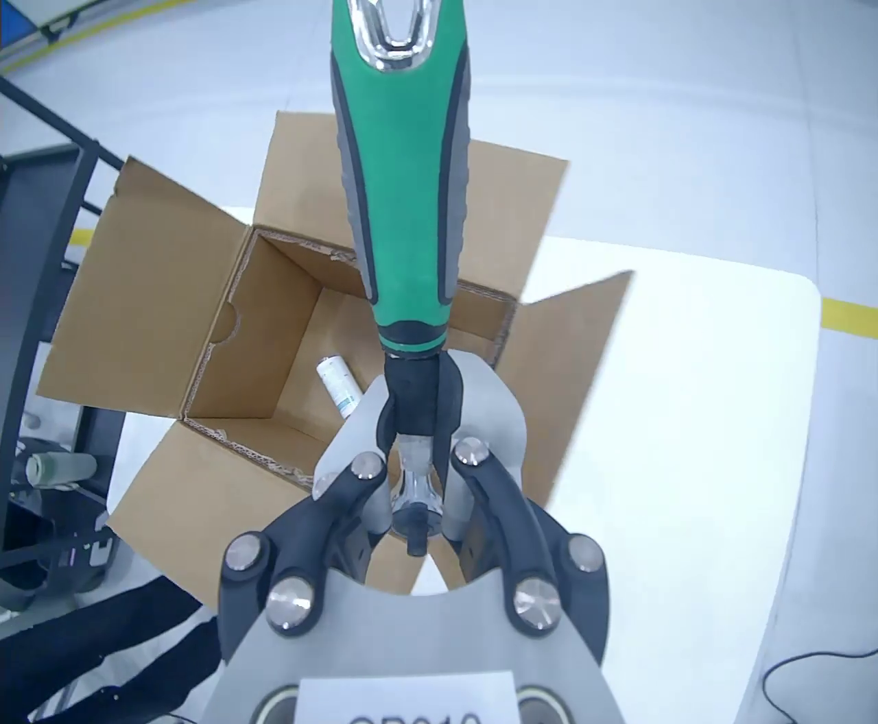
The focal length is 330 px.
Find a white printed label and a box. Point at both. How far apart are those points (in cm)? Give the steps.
White printed label: at (455, 697), depth ≈ 4.9 cm
Box: at (199, 317), depth ≈ 35.5 cm
Difference in the image plane ≈ 26.7 cm
Depth difference = 35.5 - 4.9 = 30.6 cm
Straight-line distance = √(difference in the image plane² + depth difference²) = √(26.7² + 30.6²) = 40.6 cm
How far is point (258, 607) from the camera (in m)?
0.06
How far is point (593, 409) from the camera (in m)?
0.41
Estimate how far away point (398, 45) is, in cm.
5.2
